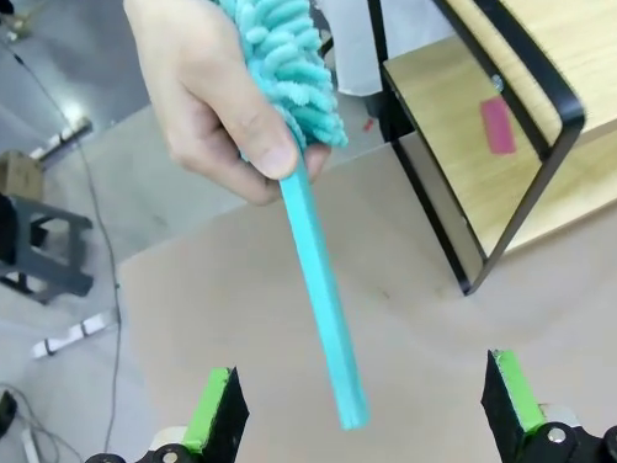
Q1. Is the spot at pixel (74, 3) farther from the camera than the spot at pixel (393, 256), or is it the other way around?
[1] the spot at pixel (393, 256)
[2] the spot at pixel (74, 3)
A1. [2]

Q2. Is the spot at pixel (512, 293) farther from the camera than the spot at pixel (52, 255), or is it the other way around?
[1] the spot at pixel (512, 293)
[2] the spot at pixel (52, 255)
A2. [2]

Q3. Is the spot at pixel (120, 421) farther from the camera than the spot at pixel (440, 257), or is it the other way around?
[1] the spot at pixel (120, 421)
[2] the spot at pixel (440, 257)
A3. [1]

